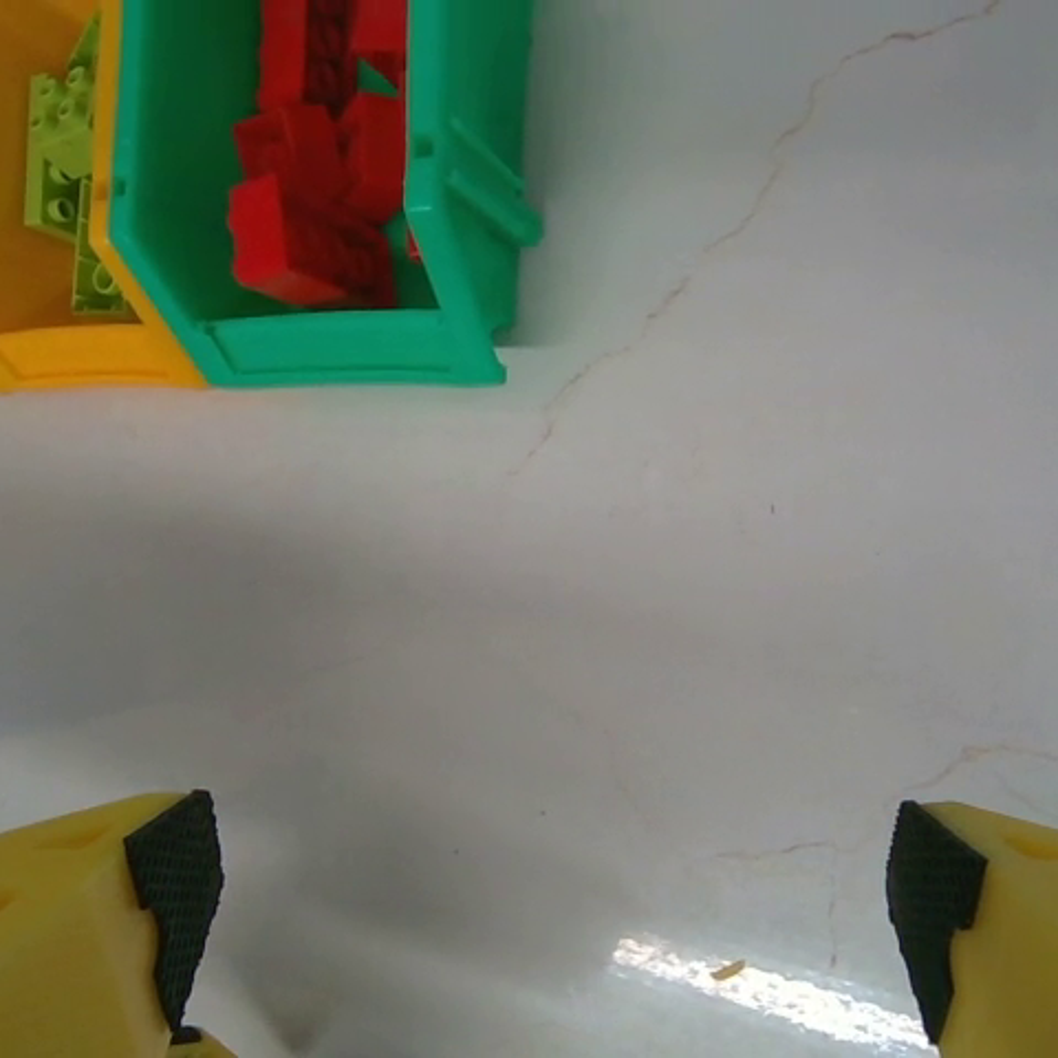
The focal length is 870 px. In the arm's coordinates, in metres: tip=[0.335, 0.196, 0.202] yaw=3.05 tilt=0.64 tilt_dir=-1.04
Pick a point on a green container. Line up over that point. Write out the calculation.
Green container: at (186, 49)
Where the gripper would land: (792, 661)
Error right in the image ≈ -0.189 m
Error up in the image ≈ 0.203 m
Image right, in the arm's axes = (cos(yaw), sin(yaw)) = (cos(3.05), sin(3.05)) = (-0.996, 0.091)
Image up, in the arm's axes = (-sin(yaw), cos(yaw)) = (-0.091, -0.996)
Move = error right * image right + error up * image up = -0.189 * (-0.996, 0.091) + 0.203 * (-0.091, -0.996) = (0.170, -0.219) m
Target = tip + move = (0.335, 0.196) + (0.170, -0.219) = (0.505, -0.023) m
Distance to move = sqrt(0.170^2 + (-0.219)^2) = 0.277 m
Lined up to begin with (within 0.02 m)? 0.277 >= 0.02, so no
